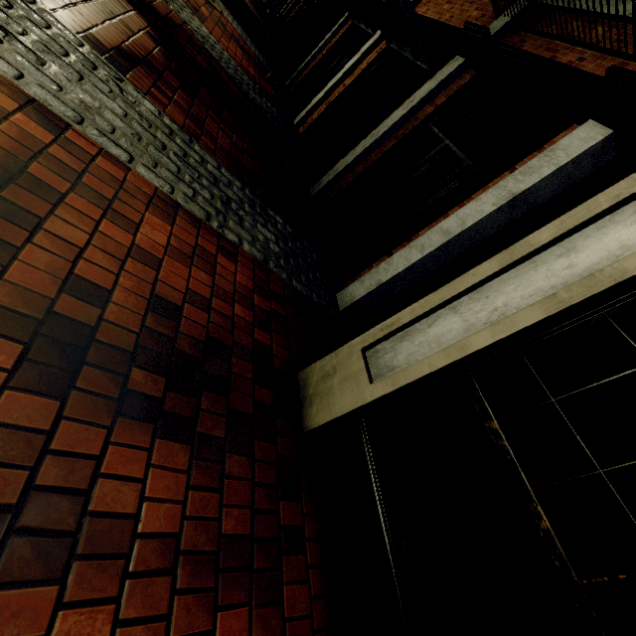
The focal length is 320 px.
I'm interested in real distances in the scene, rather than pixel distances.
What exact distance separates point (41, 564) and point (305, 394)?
1.67 m

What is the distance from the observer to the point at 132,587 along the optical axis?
1161 millimetres

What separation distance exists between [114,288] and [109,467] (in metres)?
0.93

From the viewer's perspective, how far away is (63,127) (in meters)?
2.07

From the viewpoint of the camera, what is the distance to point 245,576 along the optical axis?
1.49 m

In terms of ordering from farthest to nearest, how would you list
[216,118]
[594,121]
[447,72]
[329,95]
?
[329,95], [447,72], [216,118], [594,121]

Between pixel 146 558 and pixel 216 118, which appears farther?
pixel 216 118

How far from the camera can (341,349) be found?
2438 mm

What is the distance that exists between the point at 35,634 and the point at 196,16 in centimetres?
906

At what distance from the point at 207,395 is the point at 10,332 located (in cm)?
91

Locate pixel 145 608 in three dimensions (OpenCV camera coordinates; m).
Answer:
(-0.63, 1.06, 1.16)

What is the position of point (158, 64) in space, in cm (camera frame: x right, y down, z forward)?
(-188, -300, 375)

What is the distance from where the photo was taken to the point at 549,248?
1.81m

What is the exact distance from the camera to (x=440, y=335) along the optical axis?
2.02 meters

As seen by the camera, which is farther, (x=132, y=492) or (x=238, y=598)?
(x=238, y=598)

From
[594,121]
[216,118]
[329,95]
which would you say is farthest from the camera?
[329,95]

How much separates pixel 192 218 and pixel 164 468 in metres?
1.96

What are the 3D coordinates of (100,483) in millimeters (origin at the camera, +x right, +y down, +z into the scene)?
(-850, 647, 1244)

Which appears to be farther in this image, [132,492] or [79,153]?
[79,153]

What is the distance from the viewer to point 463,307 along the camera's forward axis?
1999 millimetres

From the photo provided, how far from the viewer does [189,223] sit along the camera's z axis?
2584 millimetres

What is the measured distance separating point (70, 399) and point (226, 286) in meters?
1.37

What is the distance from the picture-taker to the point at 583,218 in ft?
5.58
